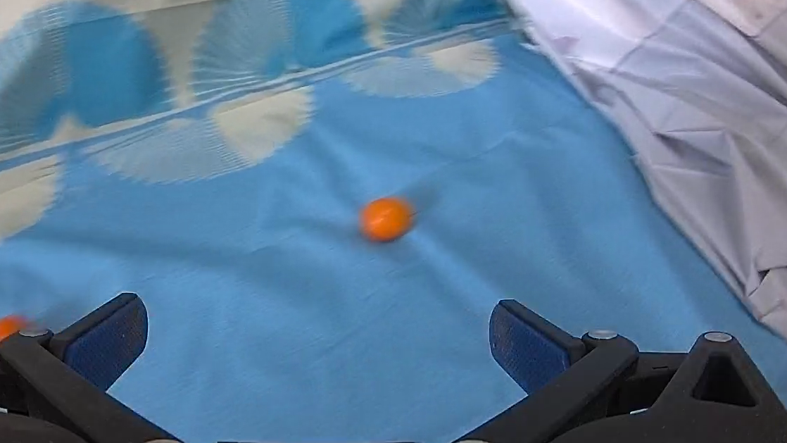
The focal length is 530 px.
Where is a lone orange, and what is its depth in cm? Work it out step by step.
Position in the image: (385, 220)
Endpoints: (359, 220), (413, 220)
Span in the image = 413 - 359 = 54 px
Real span ≈ 4.4 cm
Distance = focal length · real span / span in the image = 530 · 4.4 / 54 = 43.2 cm
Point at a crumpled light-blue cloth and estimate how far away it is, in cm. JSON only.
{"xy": [677, 44], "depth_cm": 48.4}
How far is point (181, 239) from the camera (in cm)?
42.9
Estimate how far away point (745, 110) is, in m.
0.413
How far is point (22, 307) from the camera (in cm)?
36.3
